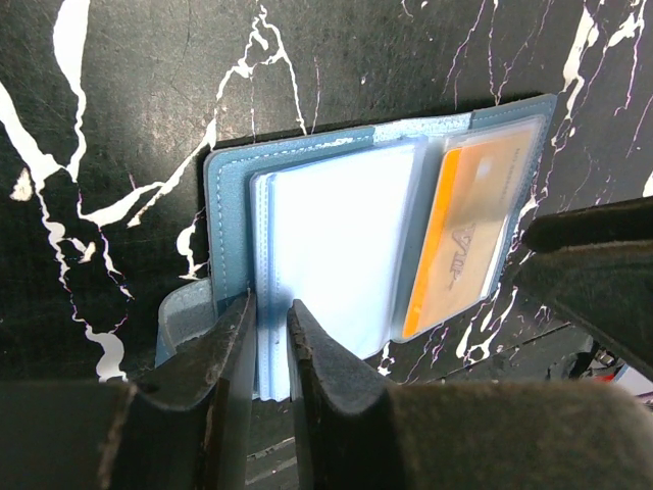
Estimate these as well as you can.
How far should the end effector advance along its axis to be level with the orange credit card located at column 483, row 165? Something like 2.0 in.
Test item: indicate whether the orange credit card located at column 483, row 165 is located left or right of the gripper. I'm going with right.
